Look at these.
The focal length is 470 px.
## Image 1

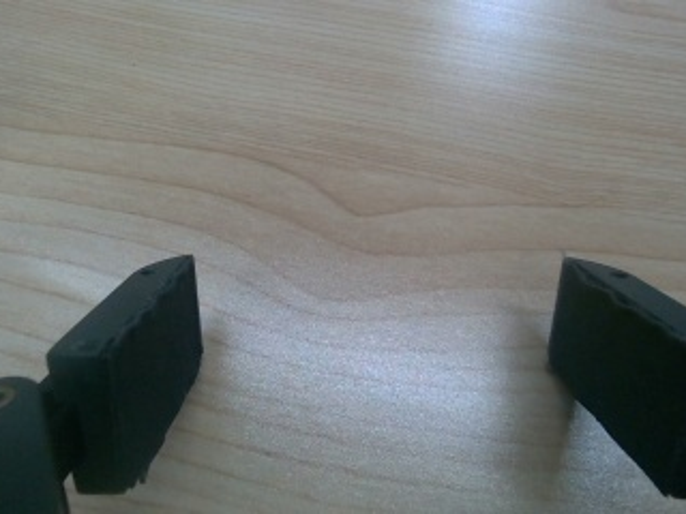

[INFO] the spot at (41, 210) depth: 11.9 cm
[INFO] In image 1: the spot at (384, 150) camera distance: 13.1 cm
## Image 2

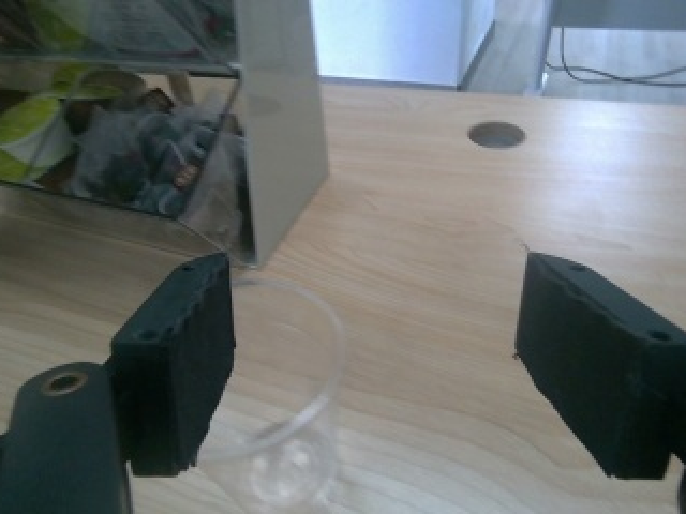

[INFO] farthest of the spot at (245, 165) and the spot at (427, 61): The spot at (427, 61)
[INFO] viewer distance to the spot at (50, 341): 28.8 cm
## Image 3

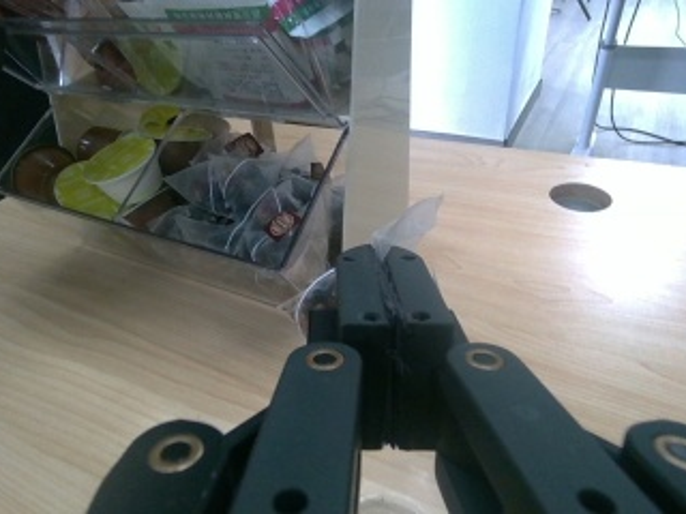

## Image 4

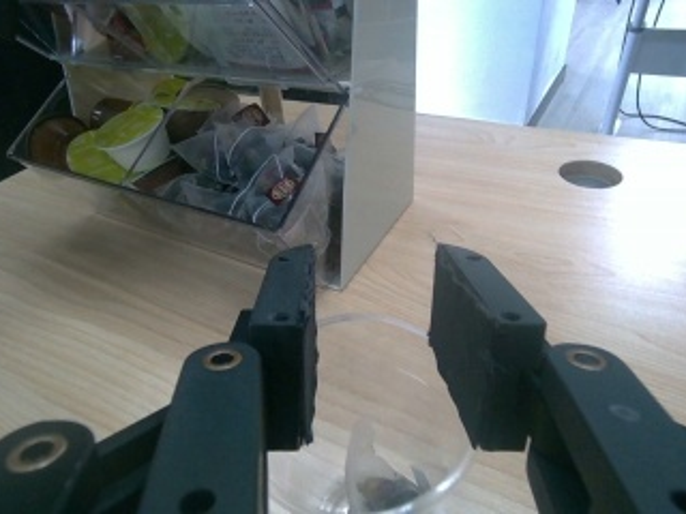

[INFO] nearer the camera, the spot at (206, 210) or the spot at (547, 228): The spot at (206, 210)
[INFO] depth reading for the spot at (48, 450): 5.6 cm
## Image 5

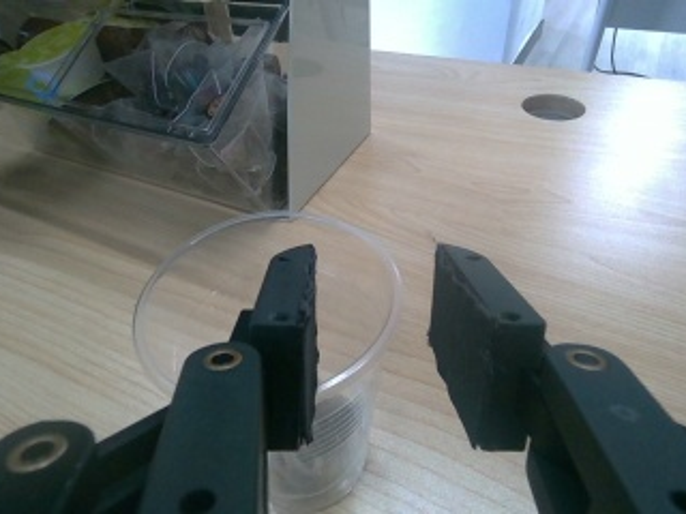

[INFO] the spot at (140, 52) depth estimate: 29.9 cm
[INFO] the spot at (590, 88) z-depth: 41.4 cm
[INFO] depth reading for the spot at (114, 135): 27.7 cm
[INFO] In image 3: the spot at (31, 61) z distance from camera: 32.6 cm
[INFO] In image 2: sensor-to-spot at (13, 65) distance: 36.9 cm
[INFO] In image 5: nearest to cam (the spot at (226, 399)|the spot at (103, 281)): The spot at (226, 399)
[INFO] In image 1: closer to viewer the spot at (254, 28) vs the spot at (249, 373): The spot at (249, 373)
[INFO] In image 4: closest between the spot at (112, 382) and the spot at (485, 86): The spot at (112, 382)
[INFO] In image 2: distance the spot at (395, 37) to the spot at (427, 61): 15.3 cm
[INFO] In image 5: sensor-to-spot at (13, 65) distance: 30.7 cm
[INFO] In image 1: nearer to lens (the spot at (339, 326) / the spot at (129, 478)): The spot at (129, 478)
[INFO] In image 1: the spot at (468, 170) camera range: 12.9 cm
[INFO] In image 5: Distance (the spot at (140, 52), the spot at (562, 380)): 32.1 cm
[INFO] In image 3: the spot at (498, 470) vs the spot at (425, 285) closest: The spot at (498, 470)
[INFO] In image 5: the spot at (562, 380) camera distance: 6.7 cm
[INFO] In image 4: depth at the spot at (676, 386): 23.7 cm
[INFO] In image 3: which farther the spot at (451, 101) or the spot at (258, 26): The spot at (451, 101)
